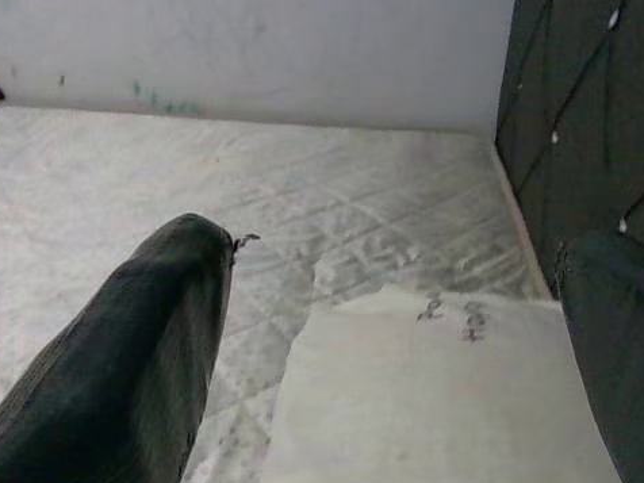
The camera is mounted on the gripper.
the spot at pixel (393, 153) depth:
112.2 centimetres
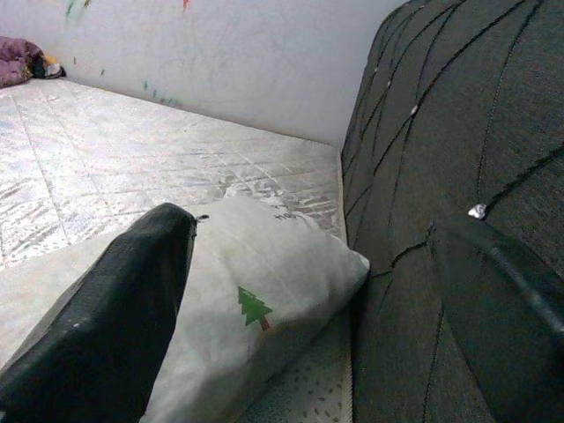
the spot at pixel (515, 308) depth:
6.7 centimetres
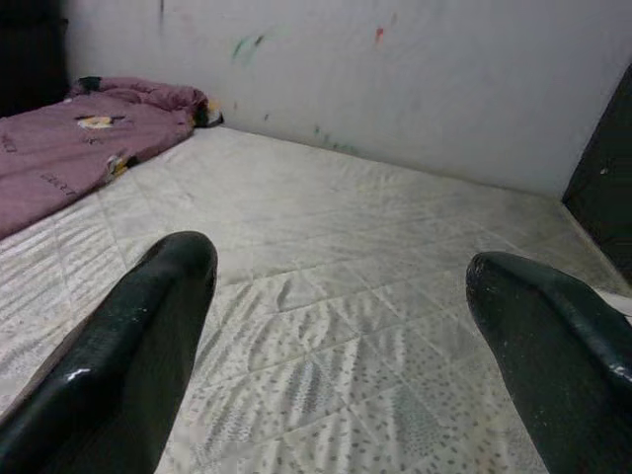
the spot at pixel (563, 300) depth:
7.1 centimetres
